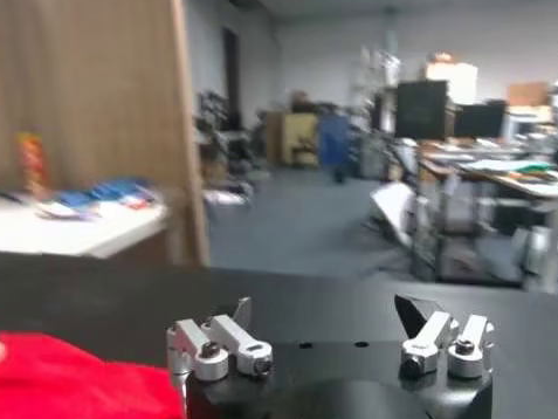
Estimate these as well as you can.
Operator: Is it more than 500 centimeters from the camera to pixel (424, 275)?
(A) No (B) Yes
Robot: A
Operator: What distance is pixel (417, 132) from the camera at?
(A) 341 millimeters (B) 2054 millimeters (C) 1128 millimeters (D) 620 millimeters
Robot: B
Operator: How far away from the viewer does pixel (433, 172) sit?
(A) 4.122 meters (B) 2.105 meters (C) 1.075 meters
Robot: B
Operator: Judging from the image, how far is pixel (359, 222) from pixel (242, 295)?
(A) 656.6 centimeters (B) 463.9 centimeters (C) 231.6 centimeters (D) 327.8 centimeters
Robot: D
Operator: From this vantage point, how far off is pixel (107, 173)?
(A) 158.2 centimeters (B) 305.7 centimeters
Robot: A
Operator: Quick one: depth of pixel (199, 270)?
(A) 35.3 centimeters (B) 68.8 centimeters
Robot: B
